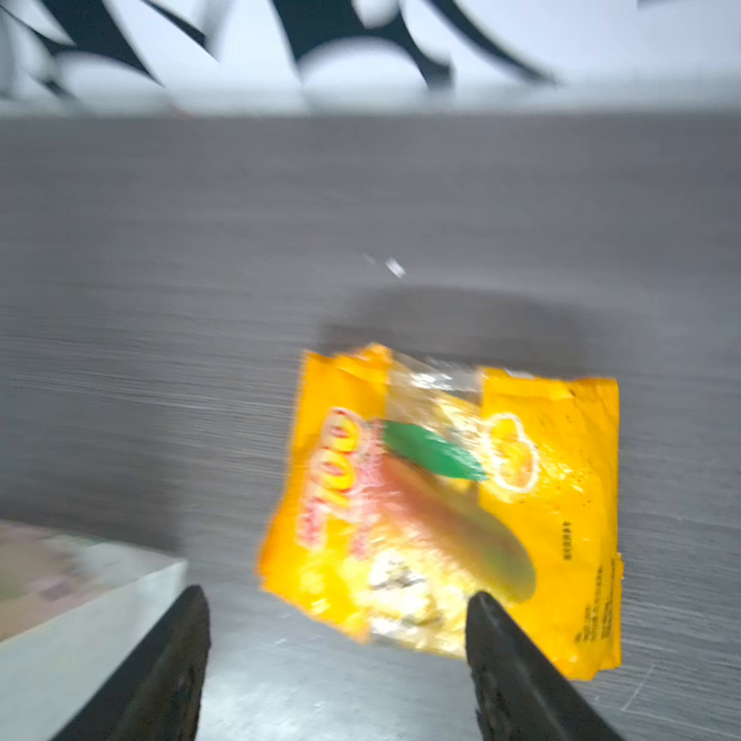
To line up with the yellow mango packet, the gripper must shift right.
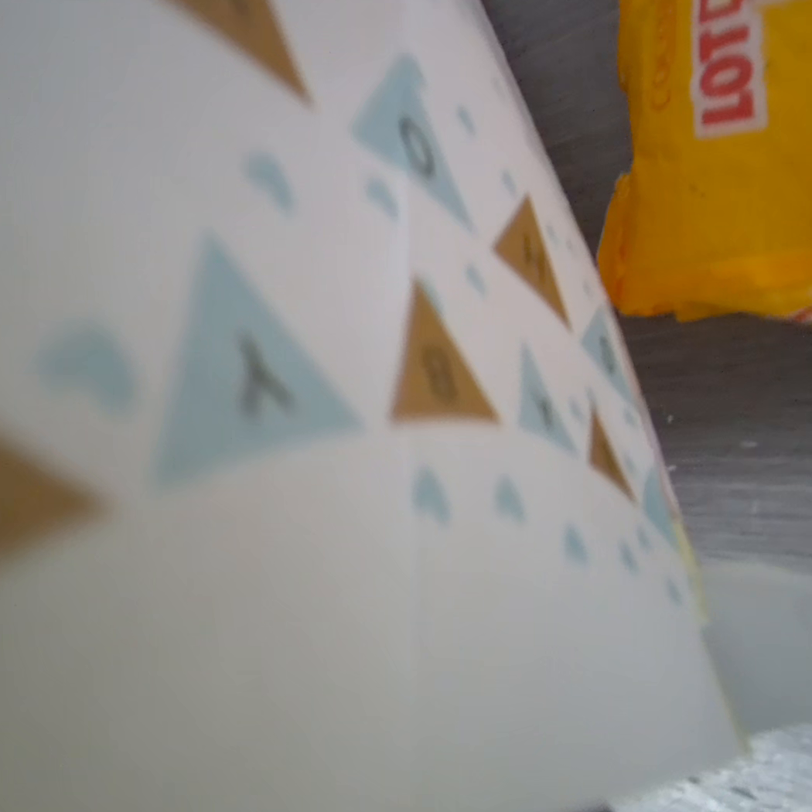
To line up with the yellow mango packet near (786, 207), the gripper must shift right.
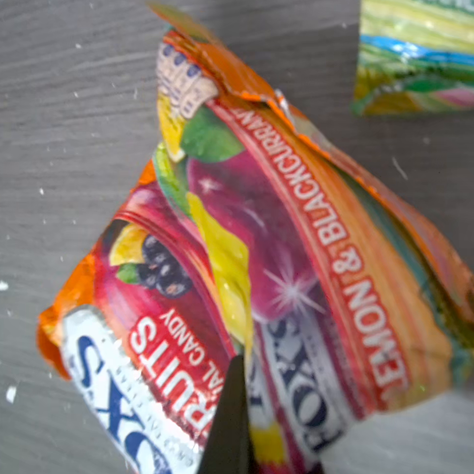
To line up with the orange-red snack packet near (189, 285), the gripper must shift left.
